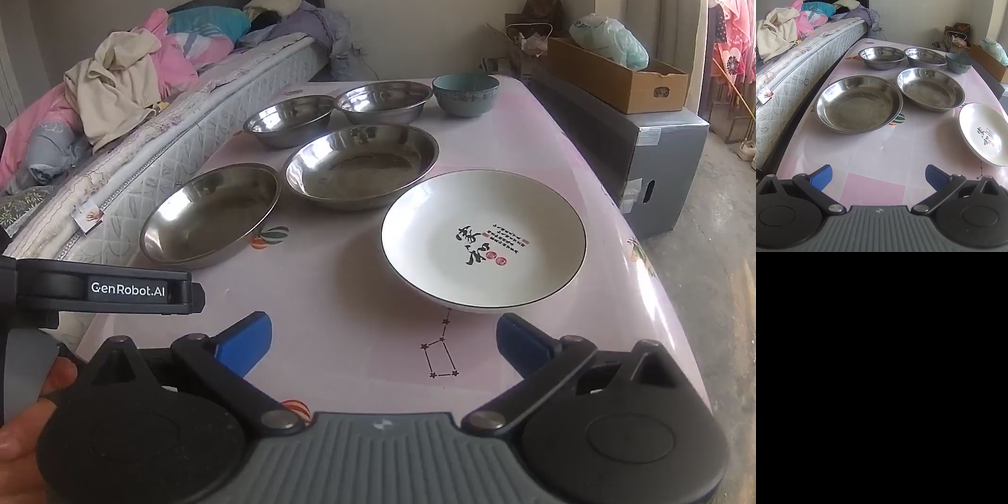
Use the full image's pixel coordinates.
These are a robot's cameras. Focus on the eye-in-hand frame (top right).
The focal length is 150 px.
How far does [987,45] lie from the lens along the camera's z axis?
2.493 ft

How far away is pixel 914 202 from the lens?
0.676 ft

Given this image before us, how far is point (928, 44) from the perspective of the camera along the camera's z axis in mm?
1730

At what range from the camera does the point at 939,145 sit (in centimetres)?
27.8

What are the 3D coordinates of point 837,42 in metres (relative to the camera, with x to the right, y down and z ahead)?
(-0.333, -0.642, 0.935)

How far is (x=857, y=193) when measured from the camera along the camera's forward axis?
0.21 metres

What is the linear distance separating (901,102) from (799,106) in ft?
1.93

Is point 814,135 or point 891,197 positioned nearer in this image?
point 891,197

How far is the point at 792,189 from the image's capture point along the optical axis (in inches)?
2.90

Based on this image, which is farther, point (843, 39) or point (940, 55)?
point (843, 39)

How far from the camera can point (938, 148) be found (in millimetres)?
273

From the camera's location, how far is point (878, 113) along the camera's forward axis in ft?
1.08

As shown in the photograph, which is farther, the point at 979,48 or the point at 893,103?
the point at 979,48

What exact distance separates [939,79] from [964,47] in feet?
4.50

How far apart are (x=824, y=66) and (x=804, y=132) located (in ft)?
2.35

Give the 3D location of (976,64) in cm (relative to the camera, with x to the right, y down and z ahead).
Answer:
(71.8, -48.0, 85.3)

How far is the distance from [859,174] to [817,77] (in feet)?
2.45
